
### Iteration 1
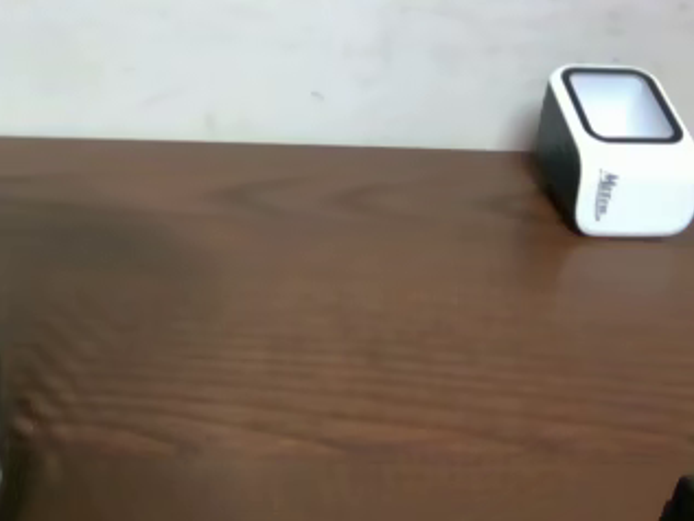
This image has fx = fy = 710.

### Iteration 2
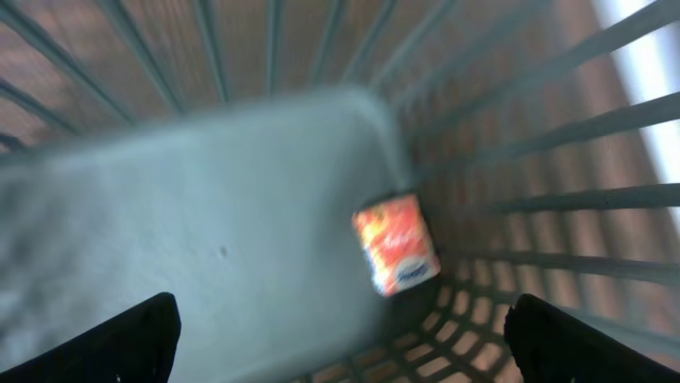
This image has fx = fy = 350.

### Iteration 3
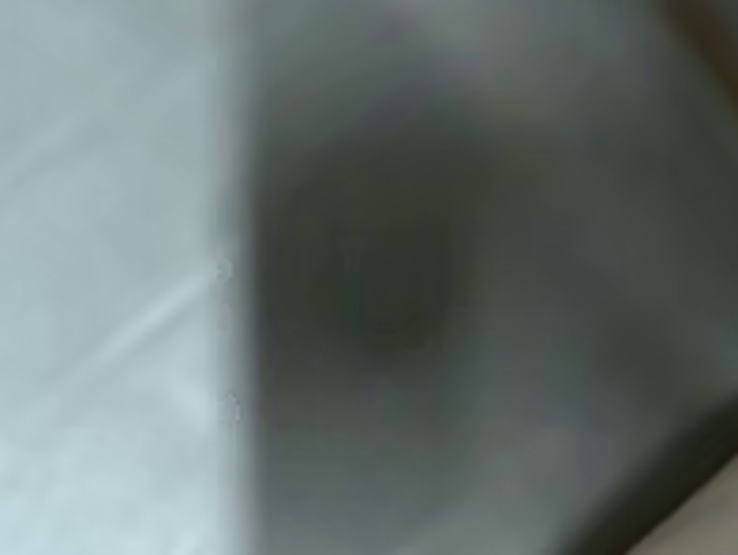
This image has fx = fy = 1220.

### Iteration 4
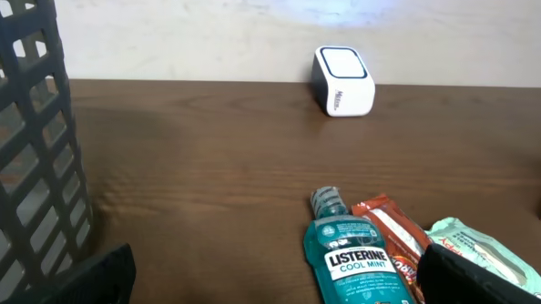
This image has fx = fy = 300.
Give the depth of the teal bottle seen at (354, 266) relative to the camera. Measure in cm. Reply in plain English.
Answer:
Roughly 22.7 cm.
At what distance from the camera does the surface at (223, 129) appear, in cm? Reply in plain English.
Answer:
Looks like 43.6 cm.
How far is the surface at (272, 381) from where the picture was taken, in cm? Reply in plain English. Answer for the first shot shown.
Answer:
That's 34.9 cm.
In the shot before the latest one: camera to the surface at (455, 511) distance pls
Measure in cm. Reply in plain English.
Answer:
Its depth is about 16.7 cm.
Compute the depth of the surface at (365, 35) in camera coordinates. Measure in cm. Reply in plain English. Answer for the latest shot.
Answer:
Approximately 57.3 cm.
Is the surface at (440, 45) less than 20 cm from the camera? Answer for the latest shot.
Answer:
no
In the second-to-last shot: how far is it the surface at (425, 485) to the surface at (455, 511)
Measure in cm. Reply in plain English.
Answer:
About 0.5 cm.
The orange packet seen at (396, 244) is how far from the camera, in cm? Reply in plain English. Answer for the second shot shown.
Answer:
Somewhere near 29.4 cm.
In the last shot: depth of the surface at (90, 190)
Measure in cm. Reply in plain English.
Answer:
The camera is 31.4 cm from the surface at (90, 190).
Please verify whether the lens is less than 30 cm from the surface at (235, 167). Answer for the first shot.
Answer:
no
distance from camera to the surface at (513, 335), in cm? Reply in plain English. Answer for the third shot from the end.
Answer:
Maybe 9.4 cm.
